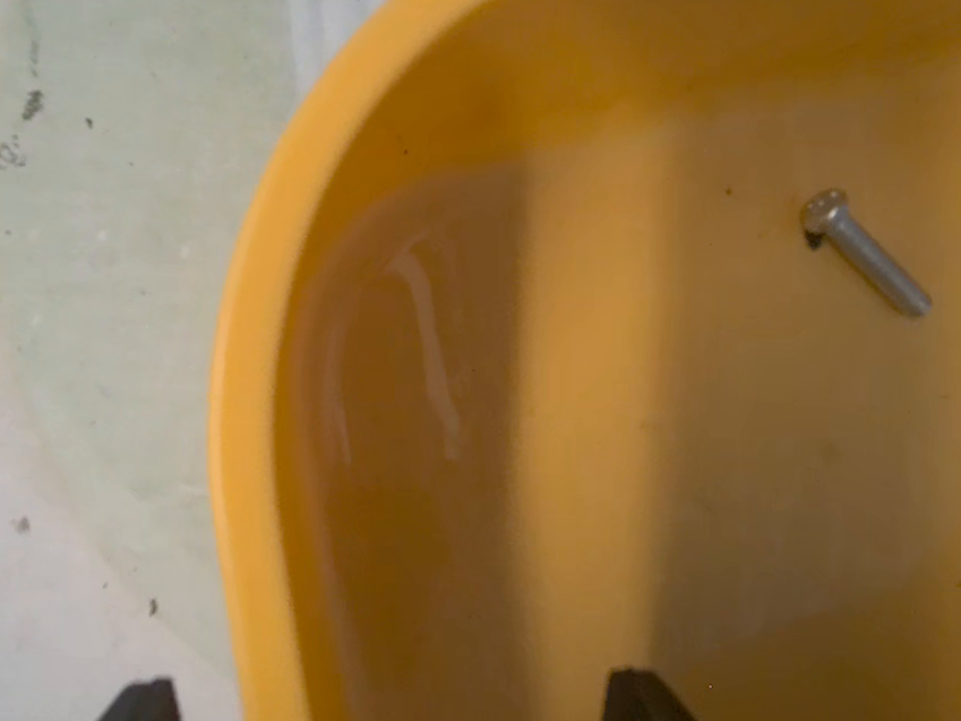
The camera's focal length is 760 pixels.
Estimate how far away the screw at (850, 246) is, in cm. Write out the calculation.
True size ~ 3.2 cm
Edges: (811, 199), (906, 315)
Size in pixels = sqrt((906 - 811)**2 + (315 - 199)**2) = 150 px
Depth = focal length * true size / size in pixels = 760 * 3.2 / 150 = 16.2 cm
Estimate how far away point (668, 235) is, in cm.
15.1
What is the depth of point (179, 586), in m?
0.131
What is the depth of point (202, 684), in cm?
13.2
